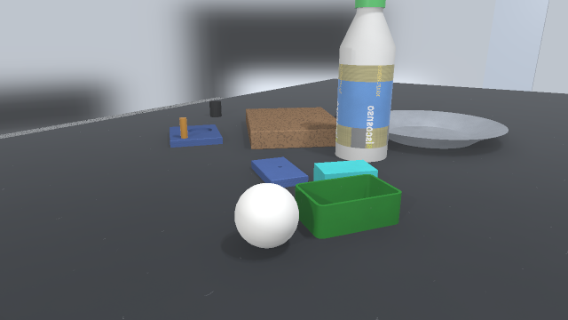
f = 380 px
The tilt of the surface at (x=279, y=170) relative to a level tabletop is 0 degrees.
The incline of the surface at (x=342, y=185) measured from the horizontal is 90 degrees.
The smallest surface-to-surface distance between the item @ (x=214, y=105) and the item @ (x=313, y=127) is 6.6 cm.
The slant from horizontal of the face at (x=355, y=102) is 90 degrees.
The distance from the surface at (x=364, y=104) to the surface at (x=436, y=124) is 21.2 cm.
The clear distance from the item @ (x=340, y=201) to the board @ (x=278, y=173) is 5.1 cm.
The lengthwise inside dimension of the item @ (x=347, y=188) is 6.1 cm.
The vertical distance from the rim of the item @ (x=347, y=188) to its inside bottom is 2.1 cm.
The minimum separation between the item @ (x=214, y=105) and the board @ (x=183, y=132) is 9.3 cm.
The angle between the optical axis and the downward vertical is 72 degrees.
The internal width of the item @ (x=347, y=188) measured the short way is 3.9 cm.
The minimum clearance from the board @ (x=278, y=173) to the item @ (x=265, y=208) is 7.3 cm.
